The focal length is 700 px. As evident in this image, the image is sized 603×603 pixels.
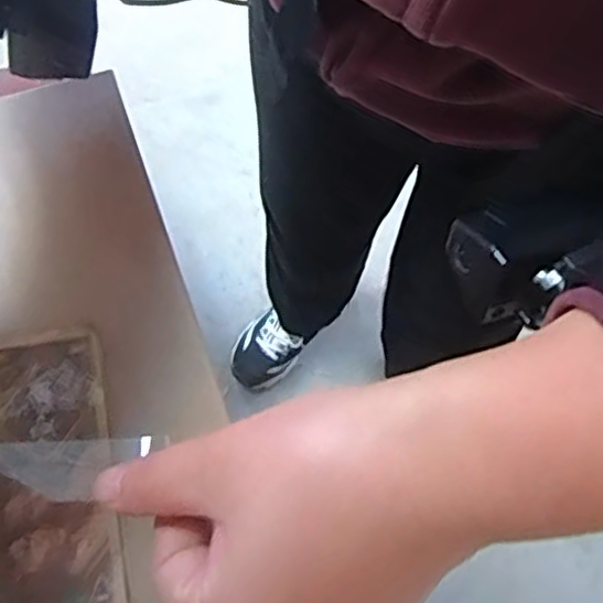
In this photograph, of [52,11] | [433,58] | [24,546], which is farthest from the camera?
[433,58]

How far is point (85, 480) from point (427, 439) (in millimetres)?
141

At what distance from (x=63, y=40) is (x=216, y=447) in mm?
144

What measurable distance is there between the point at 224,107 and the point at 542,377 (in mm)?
1190

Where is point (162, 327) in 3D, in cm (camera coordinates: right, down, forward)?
(-5.7, 1.1, 28.4)

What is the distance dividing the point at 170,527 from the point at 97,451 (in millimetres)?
53

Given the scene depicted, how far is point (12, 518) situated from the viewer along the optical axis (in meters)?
0.25

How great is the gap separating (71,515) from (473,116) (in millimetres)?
258

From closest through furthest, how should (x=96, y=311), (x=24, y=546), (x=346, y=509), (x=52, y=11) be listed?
(x=346, y=509) < (x=52, y=11) < (x=24, y=546) < (x=96, y=311)

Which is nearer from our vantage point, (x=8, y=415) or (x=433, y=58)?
(x=8, y=415)

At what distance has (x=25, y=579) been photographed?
24.9 centimetres

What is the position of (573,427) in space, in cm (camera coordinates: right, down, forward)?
(6.3, 2.9, 17.1)

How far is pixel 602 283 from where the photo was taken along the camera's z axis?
19.3 cm

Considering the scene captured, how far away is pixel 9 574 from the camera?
0.813 ft

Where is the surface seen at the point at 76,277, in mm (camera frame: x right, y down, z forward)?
(-94, -10, 288)

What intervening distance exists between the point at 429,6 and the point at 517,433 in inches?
4.67

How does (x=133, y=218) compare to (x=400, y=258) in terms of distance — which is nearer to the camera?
(x=133, y=218)

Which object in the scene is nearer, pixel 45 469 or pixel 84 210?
pixel 45 469

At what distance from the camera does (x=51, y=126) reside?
0.31 metres

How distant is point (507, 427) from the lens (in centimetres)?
17.6

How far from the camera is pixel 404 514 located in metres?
0.18

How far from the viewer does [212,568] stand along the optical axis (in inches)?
7.77

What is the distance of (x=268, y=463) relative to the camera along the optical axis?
19.6 cm
